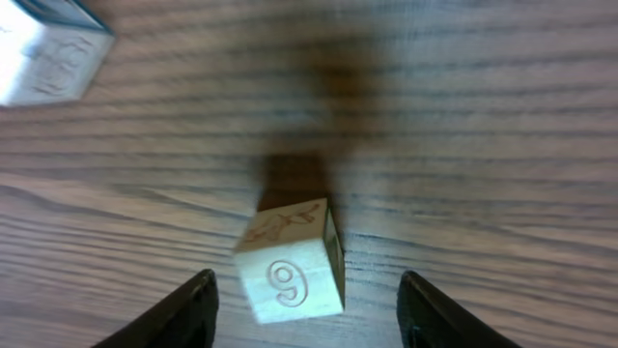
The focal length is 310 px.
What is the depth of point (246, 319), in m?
0.146
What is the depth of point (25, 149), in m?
0.130
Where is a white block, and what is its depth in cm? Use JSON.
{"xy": [288, 255], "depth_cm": 9.7}
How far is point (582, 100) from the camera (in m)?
0.100
